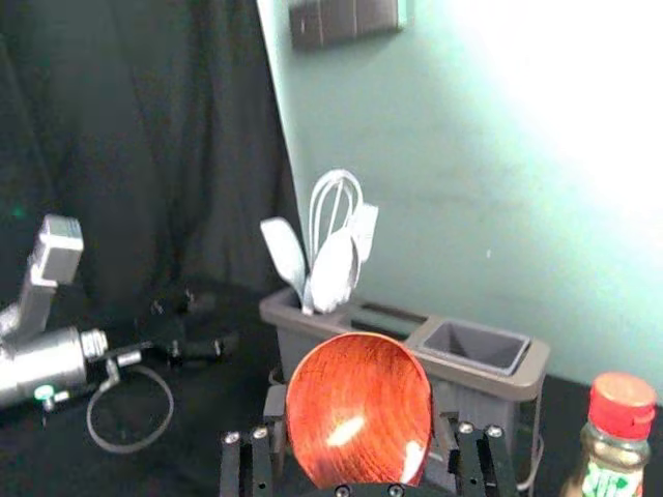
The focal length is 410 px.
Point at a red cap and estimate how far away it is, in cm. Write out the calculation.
Pixel: (623, 401)
Opposite edges: (612, 435), (630, 376)
Size in pixels = √((630 - 612)² + (435 - 376)²) = 62 px
Real size ≈ 3.6 cm
Depth = focal length × real size / size in pixels = 410 × 3.6 / 62 = 23.8 cm
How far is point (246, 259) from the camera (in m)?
1.031
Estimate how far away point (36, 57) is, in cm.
67.5
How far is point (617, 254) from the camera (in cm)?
68.3
